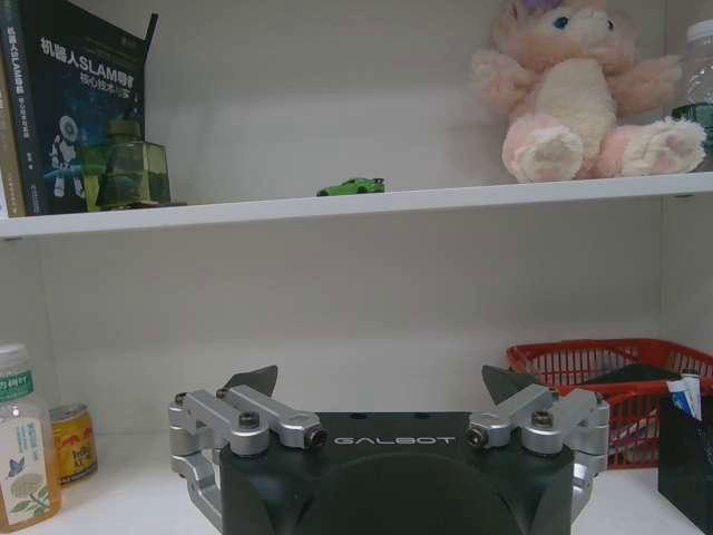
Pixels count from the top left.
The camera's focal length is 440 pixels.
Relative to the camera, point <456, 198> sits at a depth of 0.422 m.
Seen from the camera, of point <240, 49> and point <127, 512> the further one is point <240, 49>.
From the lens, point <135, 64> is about 0.624 m away.
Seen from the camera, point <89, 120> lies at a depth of 0.551 m.
